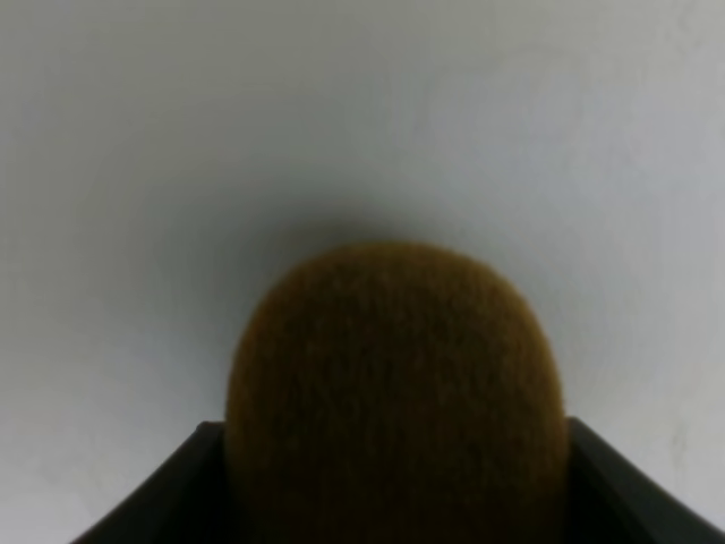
camera-to-spot at pixel x=184, y=34 distance: 11.9 centimeters
depth to the spot at pixel x=19, y=108: 12.2 centimeters
farther object (the spot at pixel x=642, y=439 | the spot at pixel x=679, y=111): the spot at pixel x=642, y=439
depth at the spot at pixel x=35, y=442: 14.2 centimeters
the spot at pixel x=273, y=184 distance to camera: 12.8 centimeters
the spot at pixel x=60, y=393 distance to camera: 13.9 centimeters
